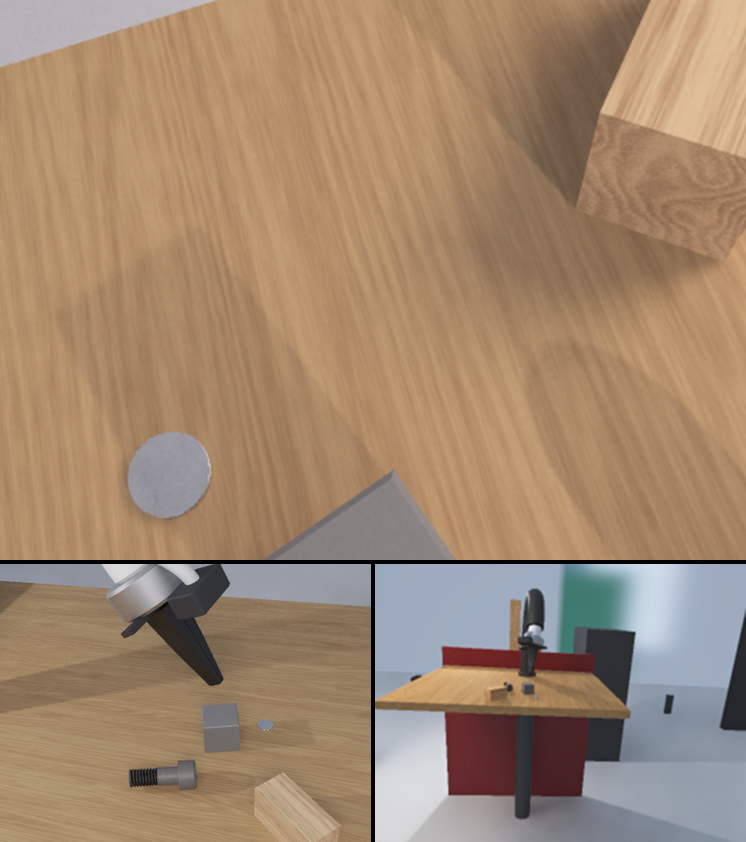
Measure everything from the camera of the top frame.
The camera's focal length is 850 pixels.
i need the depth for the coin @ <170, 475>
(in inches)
About 7 inches
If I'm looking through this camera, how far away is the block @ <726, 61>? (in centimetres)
About 17 centimetres
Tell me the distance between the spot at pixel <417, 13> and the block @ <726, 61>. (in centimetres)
About 9 centimetres
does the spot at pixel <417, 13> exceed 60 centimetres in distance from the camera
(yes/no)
No
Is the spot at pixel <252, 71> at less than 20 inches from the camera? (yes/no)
Yes
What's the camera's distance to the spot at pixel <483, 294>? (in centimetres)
About 20 centimetres
